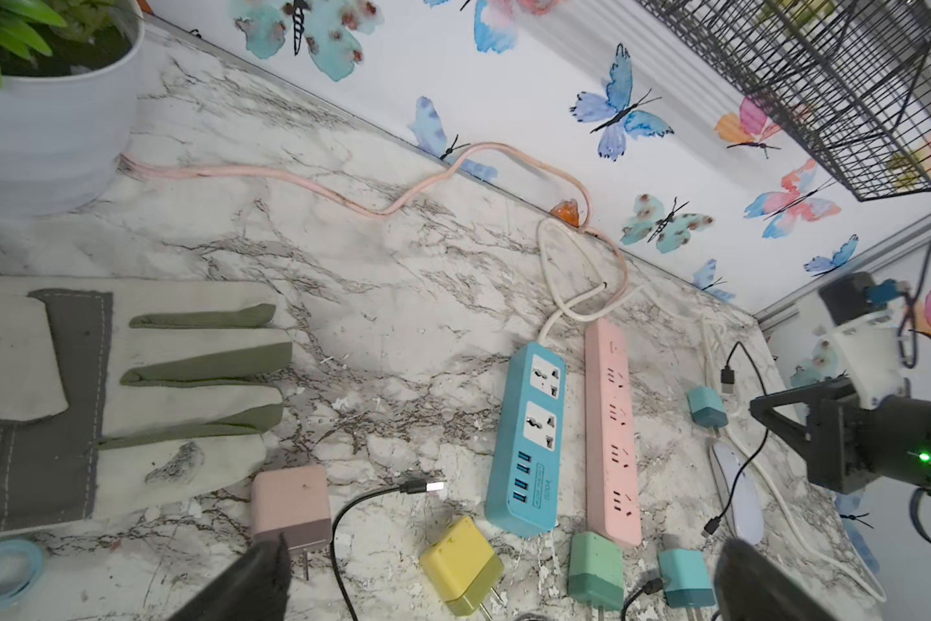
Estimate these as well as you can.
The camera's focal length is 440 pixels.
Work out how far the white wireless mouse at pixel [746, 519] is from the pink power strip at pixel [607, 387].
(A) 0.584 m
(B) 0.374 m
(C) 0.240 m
C
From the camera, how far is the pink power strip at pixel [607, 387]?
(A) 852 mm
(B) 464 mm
B
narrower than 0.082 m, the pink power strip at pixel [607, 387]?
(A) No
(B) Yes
B
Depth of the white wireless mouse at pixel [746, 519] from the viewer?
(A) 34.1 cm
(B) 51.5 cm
B
